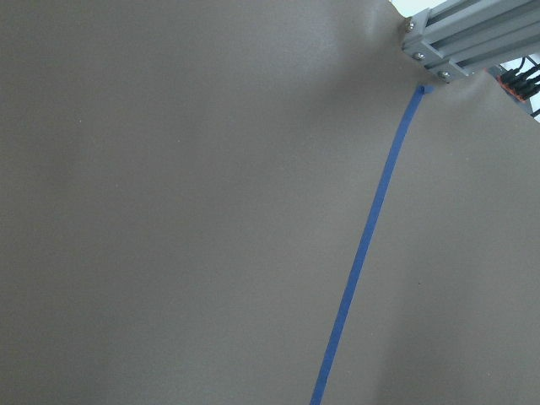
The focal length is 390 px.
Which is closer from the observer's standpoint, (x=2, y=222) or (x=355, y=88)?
(x=2, y=222)

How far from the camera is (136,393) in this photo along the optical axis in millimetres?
268

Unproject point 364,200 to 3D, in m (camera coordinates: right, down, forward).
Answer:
(0.082, -0.003, 0.339)

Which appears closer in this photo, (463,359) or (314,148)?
(314,148)

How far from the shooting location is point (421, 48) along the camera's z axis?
327mm

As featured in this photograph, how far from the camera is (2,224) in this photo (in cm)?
23.5

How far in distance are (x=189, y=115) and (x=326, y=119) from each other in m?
0.11

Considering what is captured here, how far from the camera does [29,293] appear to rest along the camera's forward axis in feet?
0.79

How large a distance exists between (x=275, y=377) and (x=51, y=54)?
278 mm

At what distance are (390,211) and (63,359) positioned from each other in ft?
0.91

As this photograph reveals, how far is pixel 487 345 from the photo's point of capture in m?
0.41

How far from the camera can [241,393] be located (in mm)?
299

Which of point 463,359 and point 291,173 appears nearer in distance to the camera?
point 291,173

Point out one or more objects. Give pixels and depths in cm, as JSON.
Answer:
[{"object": "aluminium post", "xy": [464, 38], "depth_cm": 29.6}]

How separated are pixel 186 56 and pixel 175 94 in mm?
28

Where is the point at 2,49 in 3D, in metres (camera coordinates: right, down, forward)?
(-0.159, -0.093, 0.232)

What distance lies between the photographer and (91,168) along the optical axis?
0.831ft

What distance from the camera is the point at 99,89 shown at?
0.832 ft
